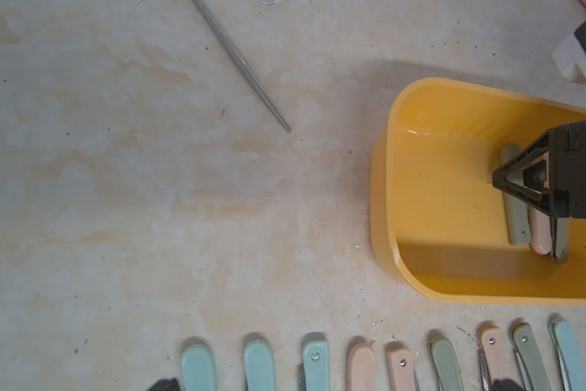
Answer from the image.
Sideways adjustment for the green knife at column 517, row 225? 19.5 cm to the right
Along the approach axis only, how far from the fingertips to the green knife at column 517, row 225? 21.0 cm
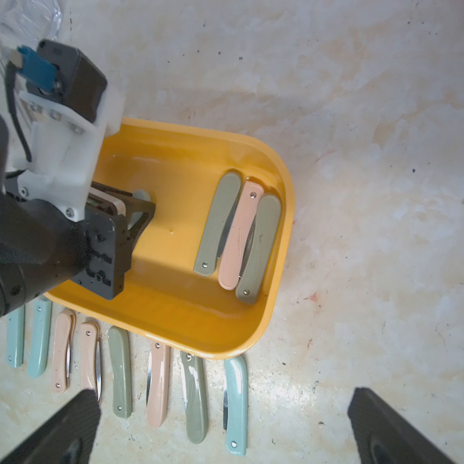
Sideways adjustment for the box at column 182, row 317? 4.4 cm to the left
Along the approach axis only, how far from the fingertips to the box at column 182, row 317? 12.7 cm
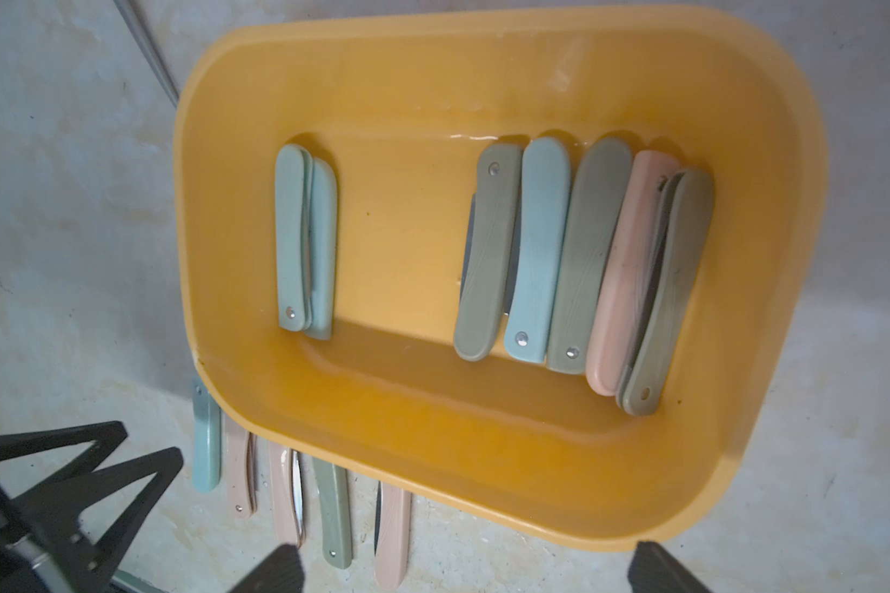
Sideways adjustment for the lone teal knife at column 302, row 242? 9.6 cm to the left
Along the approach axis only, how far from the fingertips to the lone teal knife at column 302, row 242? 14.3 cm
